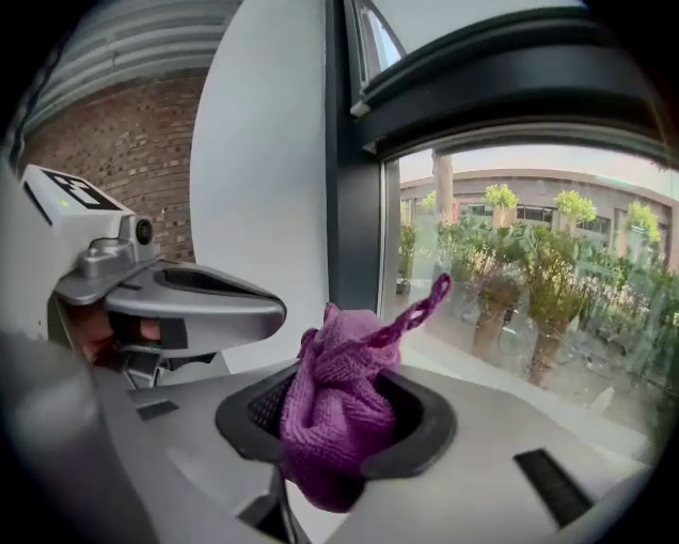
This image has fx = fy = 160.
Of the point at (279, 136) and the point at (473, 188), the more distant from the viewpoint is the point at (279, 136).
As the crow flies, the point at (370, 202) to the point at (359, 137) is 135mm.
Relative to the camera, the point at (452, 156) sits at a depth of 209mm.
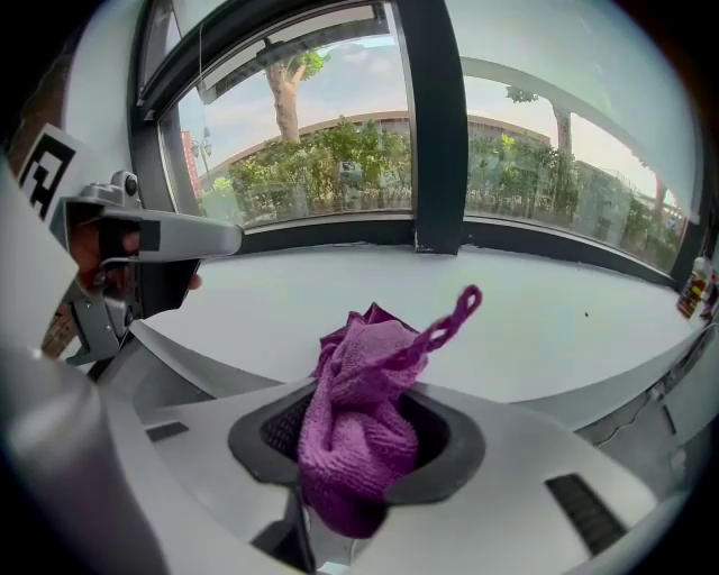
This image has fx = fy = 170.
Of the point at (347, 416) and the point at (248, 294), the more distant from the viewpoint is the point at (248, 294).
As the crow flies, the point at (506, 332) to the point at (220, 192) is 755mm.
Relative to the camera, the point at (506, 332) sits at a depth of 137mm.
